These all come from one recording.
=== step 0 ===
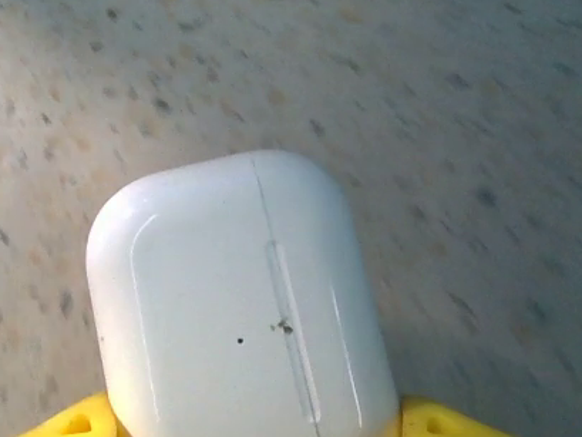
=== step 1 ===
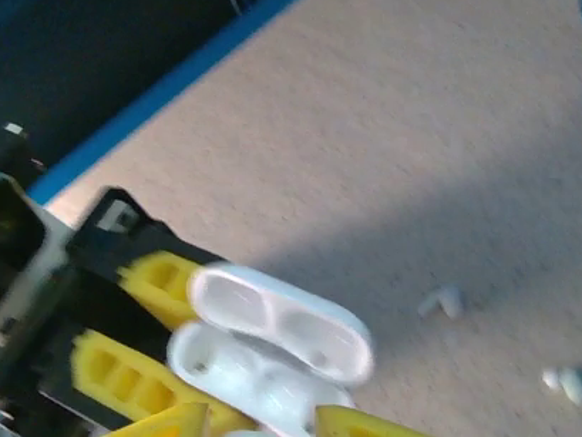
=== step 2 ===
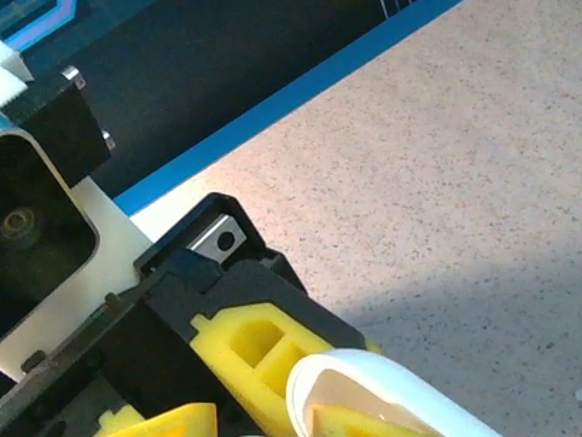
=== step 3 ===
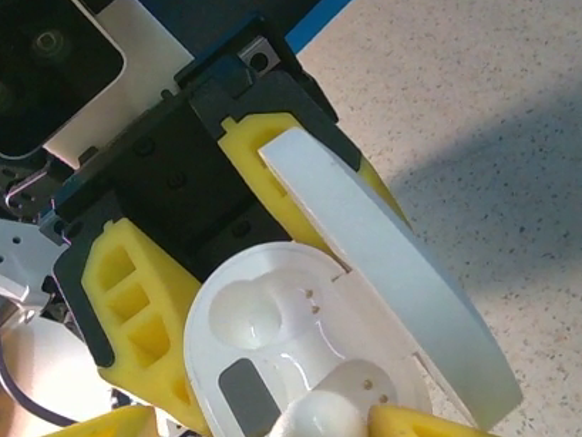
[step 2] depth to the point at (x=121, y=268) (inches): 6
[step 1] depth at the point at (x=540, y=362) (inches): 14
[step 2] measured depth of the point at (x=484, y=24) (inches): 25
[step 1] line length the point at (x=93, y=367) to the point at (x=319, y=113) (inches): 17
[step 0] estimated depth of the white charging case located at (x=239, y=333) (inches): 3
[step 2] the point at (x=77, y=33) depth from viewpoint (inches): 23
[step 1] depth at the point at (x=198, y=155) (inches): 24
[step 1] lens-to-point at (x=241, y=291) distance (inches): 7
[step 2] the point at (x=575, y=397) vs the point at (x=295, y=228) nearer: point at (x=575, y=397)
